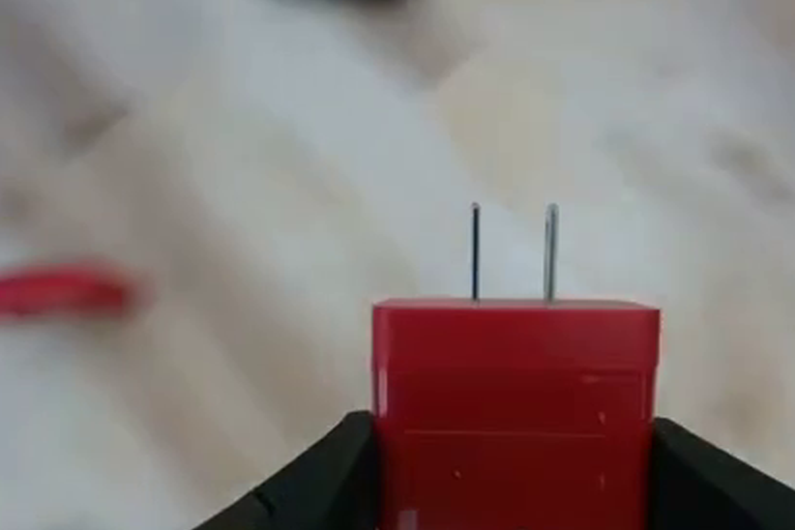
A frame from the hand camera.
| viewer distance to the red plug-in charger block at (513, 380) (cm) | 10 |
